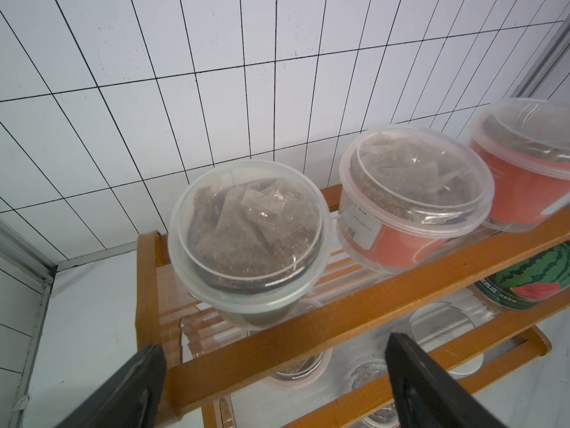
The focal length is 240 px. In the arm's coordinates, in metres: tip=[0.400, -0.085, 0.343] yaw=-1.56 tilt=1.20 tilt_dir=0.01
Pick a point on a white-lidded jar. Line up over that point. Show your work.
White-lidded jar: at (416, 182)
Spot straight below the gripper: (258, 370)
Error right in the picture ≈ 0.084 m
Error up in the picture ≈ 0.071 m
Picture right, in the arm's axes = (cos(yaw), sin(yaw)) = (cos(-1.56), sin(-1.56)) = (0.011, -1.000)
Picture up, in the arm's axes = (-sin(yaw), cos(yaw)) = (1.000, 0.011)
Move = error right * picture right + error up * picture up = 0.084 * (0.011, -1.000) + 0.071 * (1.000, 0.011) = (0.072, -0.083) m
New position = tip + move = (0.400, -0.085) + (0.072, -0.083) = (0.472, -0.168) m
Distance to move = sqrt(0.072^2 + (-0.083)^2) = 0.110 m
Lined up already (within 0.02 m)? 0.110 >= 0.02, so no
